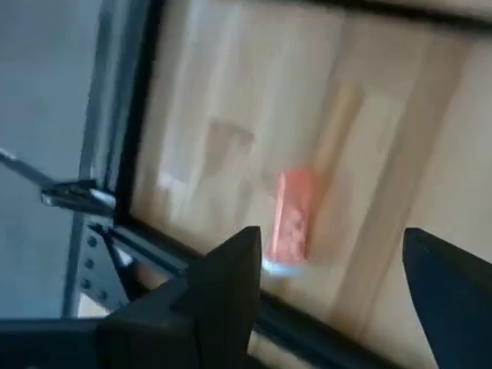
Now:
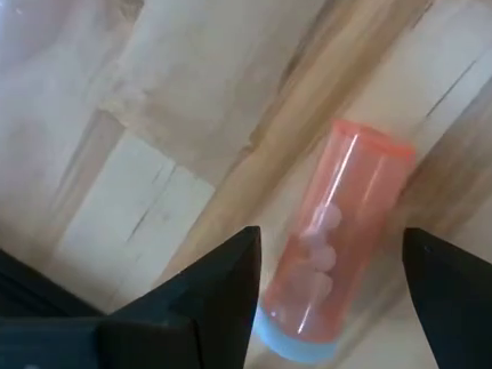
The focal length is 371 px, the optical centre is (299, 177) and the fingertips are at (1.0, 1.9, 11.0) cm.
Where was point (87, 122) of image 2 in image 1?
[239, 188]
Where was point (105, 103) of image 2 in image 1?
[244, 176]
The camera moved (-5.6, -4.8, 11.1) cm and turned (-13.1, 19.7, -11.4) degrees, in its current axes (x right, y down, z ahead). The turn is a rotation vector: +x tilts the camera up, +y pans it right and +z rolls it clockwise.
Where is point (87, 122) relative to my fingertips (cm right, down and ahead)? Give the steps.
Match in image 1: (239, 188)
Lens distortion: small
Corrected for the turn = (239, 188) rotated by (13.1, -19.7, 11.4) degrees = (99, 69)
Parallax in y = 69 - 122 = -53 px
Pixels from centre = 69 - 177 = -108 px
Depth = (focal length * move down - pixels from centre * move ahead) / parallax = (371 * (-4.8) - (-108) * 11.1) / (-53) = (-1780.8 - (-1198.8)) / (-53) = -582 / (-53) = 11.0 cm
Right of the camera = (x - centre x) * depth / focal length = (87 - 299) * 11.0 / 371 = -6.3 cm
Down from the camera = (y - centre y) * depth / focal length = (122 - 177) * 11.0 / 371 = -1.6 cm
Offset = (right, down, depth) - fingertips = (-6.3, -1.6, 11.0) - (1.0, 1.9, 11.0) = (-7.3, -3.5, 0.0) cm
Is that point where the fingertips would close? no
